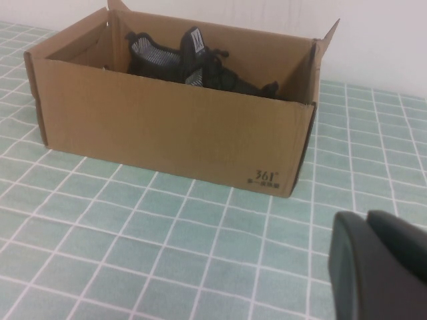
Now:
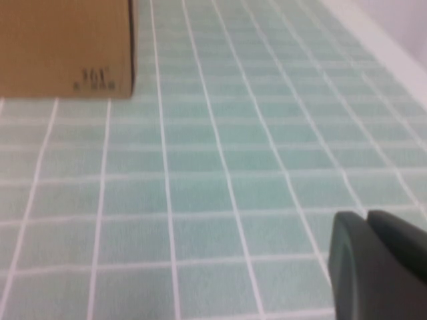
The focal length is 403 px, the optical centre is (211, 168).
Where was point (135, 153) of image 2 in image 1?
[286, 249]
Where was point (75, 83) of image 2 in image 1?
[249, 179]
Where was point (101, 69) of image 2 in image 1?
[272, 173]
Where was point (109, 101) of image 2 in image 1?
[271, 196]
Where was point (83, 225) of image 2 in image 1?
[240, 303]
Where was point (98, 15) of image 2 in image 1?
[282, 137]
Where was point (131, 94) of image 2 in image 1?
[289, 195]
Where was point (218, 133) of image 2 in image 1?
hidden
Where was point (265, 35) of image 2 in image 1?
[420, 155]
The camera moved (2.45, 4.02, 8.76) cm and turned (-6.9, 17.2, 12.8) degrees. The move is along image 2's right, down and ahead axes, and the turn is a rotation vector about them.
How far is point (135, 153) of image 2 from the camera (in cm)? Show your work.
In image 1: (286, 249)
Lens distortion: small
Corrected for the turn = (286, 249) rotated by (6.9, -17.2, -12.8) degrees = (175, 194)
Disparity in y = 194 − 153 = 41 px
Pixels from centre = 194 − 168 = 26 px
Depth = (focal length × move down − pixels from centre × move ahead) ÷ disparity = (403 × 4.02 − 26 × 8.76) ÷ 41 = (1620.06 − 227.76) ÷ 41 = 1392.3 ÷ 41 = 34.0 cm
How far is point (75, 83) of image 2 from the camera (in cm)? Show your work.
In image 1: (249, 179)
Lens distortion: small
Corrected for the turn = (249, 179) rotated by (6.9, -17.2, -12.8) degrees = (123, 135)
Disparity in y = 135 − 83 = 52 px
Pixels from centre = 135 − 168 = -33 px
Depth = (focal length × move down − pixels from centre × move ahead) ÷ disparity = (403 × 4.02 − (-33) × 8.76) ÷ 52 = (1620.06 − (-289.08)) ÷ 52 = 1909.14 ÷ 52 = 36.7 cm
